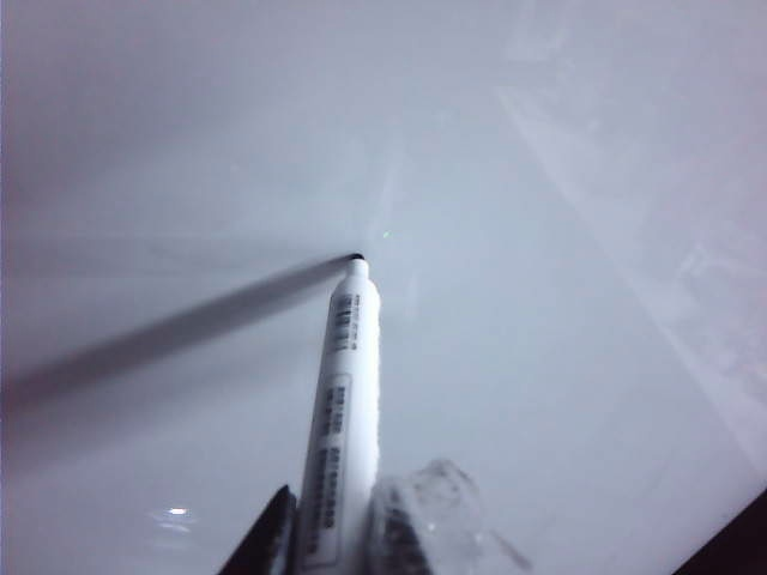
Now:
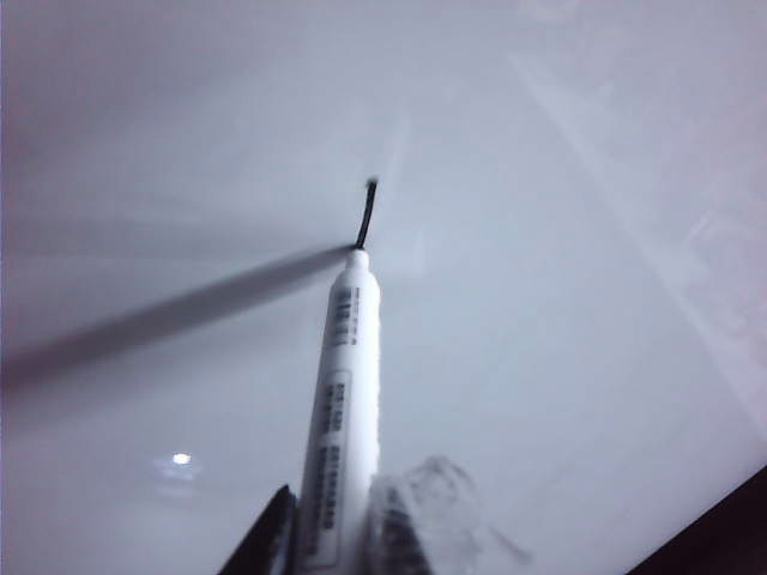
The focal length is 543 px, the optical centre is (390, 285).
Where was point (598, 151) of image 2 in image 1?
[559, 227]
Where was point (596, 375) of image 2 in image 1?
[574, 423]
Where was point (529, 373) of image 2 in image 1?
[512, 423]
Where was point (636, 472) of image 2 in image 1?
[620, 515]
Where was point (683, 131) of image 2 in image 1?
[633, 209]
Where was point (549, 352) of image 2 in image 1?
[529, 403]
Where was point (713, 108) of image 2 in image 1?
[657, 190]
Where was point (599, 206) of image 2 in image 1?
[564, 273]
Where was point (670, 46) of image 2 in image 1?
[614, 140]
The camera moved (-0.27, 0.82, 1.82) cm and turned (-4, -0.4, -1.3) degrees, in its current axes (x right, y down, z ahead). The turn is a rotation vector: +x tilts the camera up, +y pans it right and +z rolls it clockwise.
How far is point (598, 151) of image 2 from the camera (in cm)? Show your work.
Same point in image 1: (559, 227)
Lens distortion: small
With the camera's turn undone = (559, 227) rotated by (4, 0.4, 1.3) degrees = (567, 192)
Disparity in y = 192 - 151 = 41 px
Pixels from centre = 192 - 285 = -93 px
Depth = (focal length * move down - pixels from centre * move ahead) / disparity = (543 * 0.82 - (-93) * 1.82) / 41 = (445.26 - (-169.26)) / 41 = 614.52 / 41 = 15.0 cm
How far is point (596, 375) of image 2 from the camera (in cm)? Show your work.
Same point in image 1: (574, 423)
Lens distortion: small
With the camera's turn undone = (574, 423) rotated by (4, 0.4, 1.3) degrees = (573, 388)
Disparity in x = 573 - 596 = -23 px
Pixels from centre = 573 - 390 = 183 px
Depth = (focal length * move right - pixels from centre * move ahead) / disparity = (543 * (-0.27) - 183 * 1.82) / (-23) = (-146.61 - 333.06) / (-23) = -479.67 / (-23) = 20.9 cm
